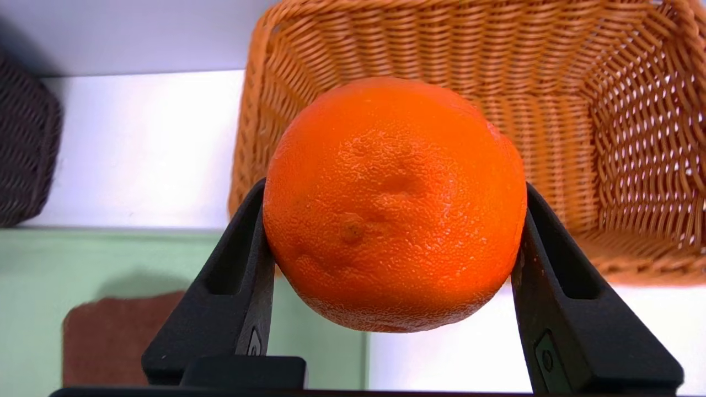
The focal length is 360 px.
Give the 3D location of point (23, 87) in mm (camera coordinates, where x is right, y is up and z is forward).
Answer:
(-308, 105, 329)

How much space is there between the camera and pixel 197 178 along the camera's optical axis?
1.112 feet

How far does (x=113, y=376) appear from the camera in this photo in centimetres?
23.7

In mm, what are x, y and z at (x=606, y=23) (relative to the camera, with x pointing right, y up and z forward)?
(171, 121, 242)

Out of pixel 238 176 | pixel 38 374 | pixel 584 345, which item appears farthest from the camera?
pixel 38 374

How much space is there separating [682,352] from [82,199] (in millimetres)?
521

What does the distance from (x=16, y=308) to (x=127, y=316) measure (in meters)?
0.156

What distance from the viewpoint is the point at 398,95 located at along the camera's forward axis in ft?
0.277

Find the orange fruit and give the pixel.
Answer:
(394, 203)

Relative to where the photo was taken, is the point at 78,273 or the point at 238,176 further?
the point at 78,273

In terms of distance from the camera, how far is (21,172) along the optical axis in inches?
12.70

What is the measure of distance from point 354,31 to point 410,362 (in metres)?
0.254

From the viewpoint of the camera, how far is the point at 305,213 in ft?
0.271

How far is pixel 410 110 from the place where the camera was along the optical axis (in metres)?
0.081

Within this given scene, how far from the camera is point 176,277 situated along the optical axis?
0.309m

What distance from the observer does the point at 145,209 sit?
1.096ft

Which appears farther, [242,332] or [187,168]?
[187,168]

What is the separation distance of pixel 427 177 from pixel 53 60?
0.453 metres
